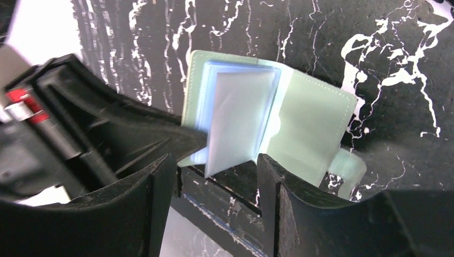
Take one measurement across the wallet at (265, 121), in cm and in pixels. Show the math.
Physical size ≈ 12.2 cm
Edges: (183, 110), (343, 133)
Size in the image = √((343 - 183)² + (133 - 110)²) = 162 px
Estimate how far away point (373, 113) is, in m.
0.179
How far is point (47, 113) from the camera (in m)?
0.129
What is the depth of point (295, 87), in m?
0.191
